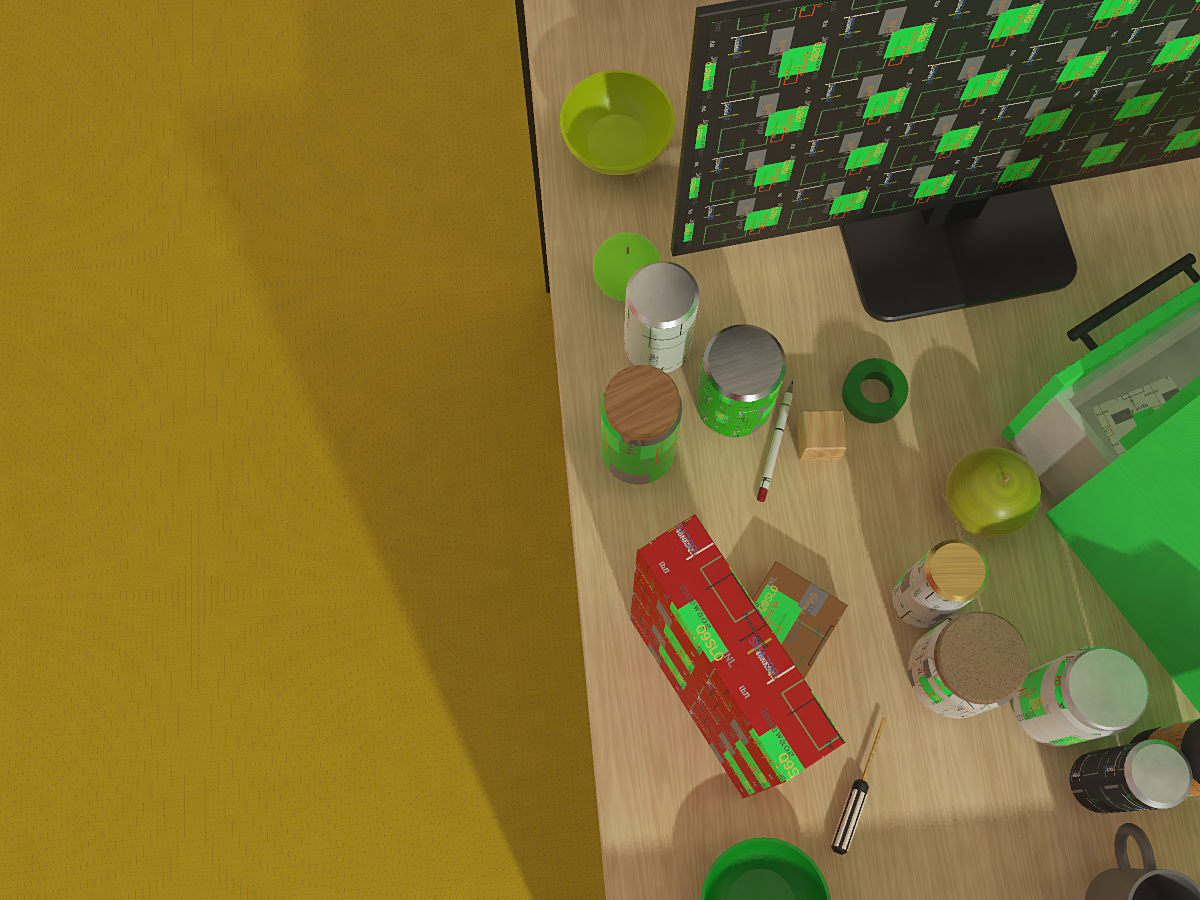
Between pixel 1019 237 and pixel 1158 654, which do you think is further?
pixel 1019 237

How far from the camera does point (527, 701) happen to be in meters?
2.00

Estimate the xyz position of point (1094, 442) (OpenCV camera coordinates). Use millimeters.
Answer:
(419, -6, 1080)

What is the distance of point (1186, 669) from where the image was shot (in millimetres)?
1121

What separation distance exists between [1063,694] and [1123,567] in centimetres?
16.0

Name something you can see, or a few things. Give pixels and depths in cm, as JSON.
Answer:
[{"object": "bowl", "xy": [617, 122], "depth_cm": 132.6}]

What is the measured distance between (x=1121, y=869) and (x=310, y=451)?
4.743 ft

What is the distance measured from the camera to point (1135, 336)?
107.7cm

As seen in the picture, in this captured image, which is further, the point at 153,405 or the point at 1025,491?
the point at 153,405

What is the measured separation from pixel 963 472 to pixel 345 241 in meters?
1.40

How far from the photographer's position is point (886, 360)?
1228mm

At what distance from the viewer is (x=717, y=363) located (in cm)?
113.0

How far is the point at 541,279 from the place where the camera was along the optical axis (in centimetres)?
222.4

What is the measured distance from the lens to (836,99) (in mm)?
995

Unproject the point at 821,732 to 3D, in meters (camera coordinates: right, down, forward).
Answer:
(0.150, 0.191, 0.862)

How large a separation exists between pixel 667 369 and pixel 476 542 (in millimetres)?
921

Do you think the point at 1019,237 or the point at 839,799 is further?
the point at 1019,237

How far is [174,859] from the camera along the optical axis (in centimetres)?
193.6
